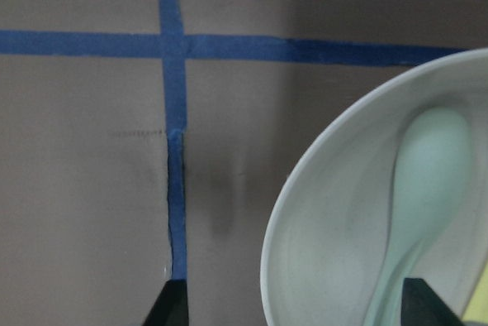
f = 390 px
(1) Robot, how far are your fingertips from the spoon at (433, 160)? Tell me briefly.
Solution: The gap is 8.7 centimetres.
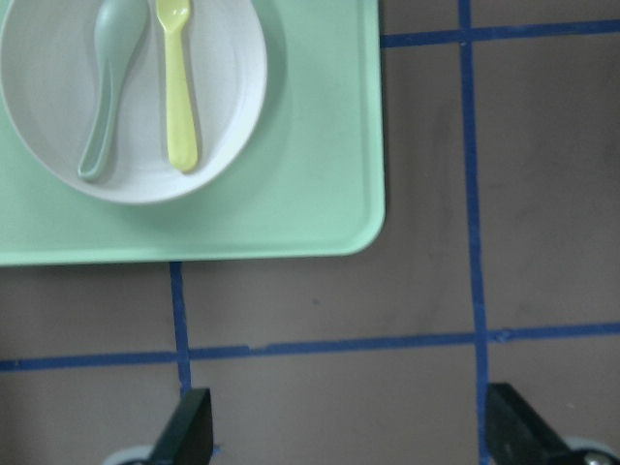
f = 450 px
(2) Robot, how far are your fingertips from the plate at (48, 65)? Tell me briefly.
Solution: The gap is 34.5 centimetres.
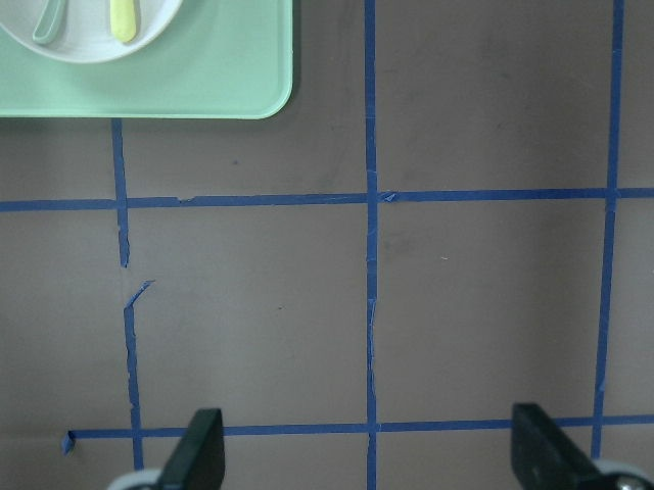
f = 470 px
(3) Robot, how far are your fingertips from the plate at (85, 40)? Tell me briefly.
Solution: The gap is 44.5 centimetres.
